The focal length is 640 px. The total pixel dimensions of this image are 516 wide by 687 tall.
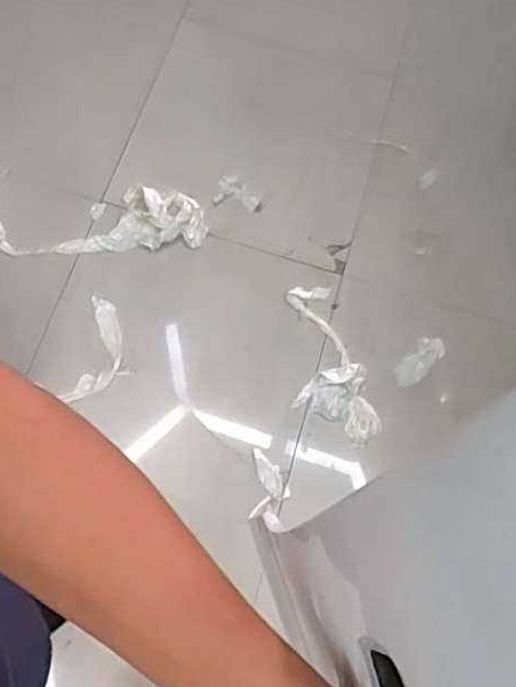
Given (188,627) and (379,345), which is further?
(379,345)

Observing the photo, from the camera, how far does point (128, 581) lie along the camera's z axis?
0.283m

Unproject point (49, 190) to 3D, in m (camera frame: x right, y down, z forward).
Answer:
(-0.517, -0.379, 1.556)

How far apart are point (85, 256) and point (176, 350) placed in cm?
31.1

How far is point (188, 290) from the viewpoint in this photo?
4.810 ft

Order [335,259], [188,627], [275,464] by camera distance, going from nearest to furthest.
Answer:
[188,627] → [275,464] → [335,259]

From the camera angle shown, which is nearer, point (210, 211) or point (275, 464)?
point (275, 464)

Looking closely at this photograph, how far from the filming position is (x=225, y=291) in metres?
1.472

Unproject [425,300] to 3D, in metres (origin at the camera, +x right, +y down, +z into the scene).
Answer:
(0.377, -0.098, 1.467)

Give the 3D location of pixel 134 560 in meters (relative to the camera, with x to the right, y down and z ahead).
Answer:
(-0.054, 0.094, 0.284)

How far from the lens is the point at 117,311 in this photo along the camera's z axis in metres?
1.459

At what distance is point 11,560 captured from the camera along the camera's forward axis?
0.297m

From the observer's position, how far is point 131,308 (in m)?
1.460

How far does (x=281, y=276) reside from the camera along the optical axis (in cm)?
149.5

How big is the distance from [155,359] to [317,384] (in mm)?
369

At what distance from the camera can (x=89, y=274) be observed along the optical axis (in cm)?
146.4

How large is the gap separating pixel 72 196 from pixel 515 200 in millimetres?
1047

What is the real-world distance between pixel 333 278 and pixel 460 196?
14.76 inches

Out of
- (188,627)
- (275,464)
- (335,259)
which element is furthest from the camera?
(335,259)

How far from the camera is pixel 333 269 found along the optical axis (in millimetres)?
1514

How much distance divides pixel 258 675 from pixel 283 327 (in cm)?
119.5

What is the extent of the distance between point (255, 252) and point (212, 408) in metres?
0.380

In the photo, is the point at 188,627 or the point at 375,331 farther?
the point at 375,331
